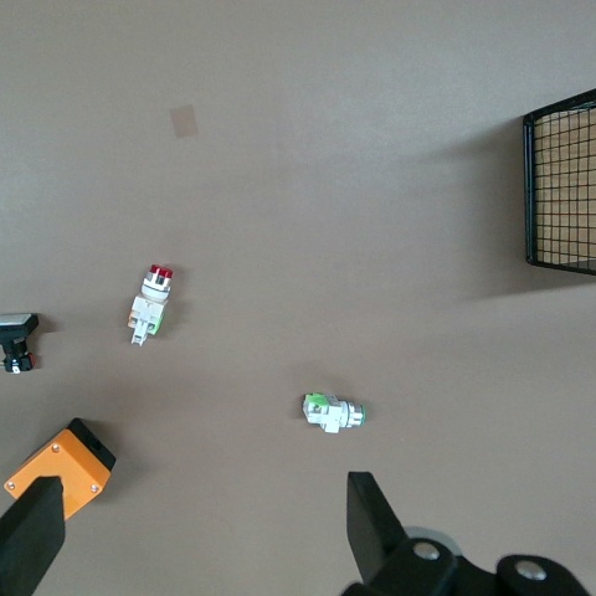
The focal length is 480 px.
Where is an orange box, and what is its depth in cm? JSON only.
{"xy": [76, 456], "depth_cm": 49.0}
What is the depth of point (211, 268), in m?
0.515
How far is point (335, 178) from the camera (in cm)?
49.9
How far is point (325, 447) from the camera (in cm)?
55.5
